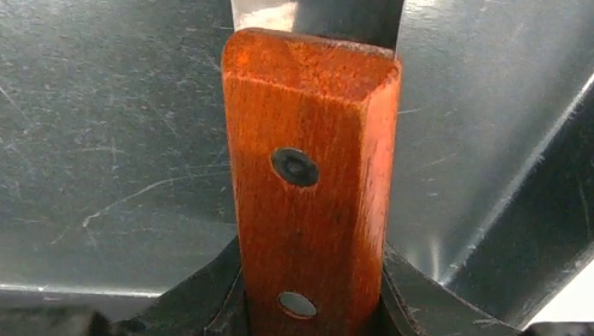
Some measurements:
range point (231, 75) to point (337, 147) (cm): 1.7
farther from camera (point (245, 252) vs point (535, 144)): point (535, 144)
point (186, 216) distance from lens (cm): 14.5
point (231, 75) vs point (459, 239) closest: point (231, 75)
